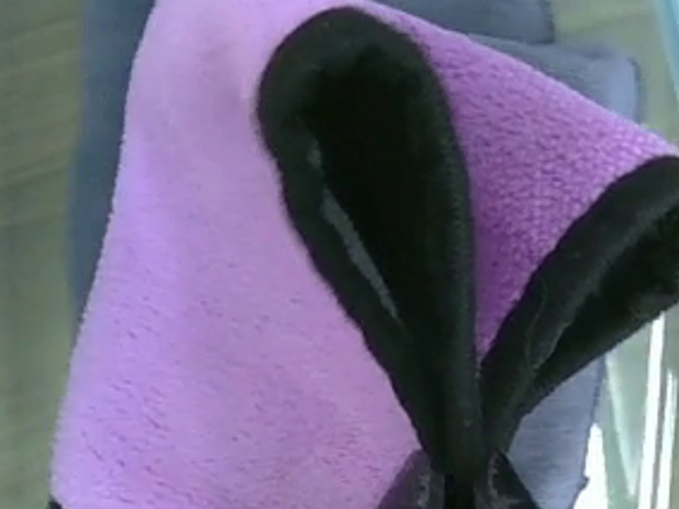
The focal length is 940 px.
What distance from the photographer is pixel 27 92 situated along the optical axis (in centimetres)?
28.5

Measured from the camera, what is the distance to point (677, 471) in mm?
319

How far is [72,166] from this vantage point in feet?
0.934

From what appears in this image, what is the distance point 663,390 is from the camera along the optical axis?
0.317 metres

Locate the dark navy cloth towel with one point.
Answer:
[115,51]

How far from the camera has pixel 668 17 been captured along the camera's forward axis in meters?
0.309

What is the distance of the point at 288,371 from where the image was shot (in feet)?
0.582

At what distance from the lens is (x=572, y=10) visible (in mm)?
306

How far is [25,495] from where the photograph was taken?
28.7 cm

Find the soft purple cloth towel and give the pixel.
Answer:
(221,359)
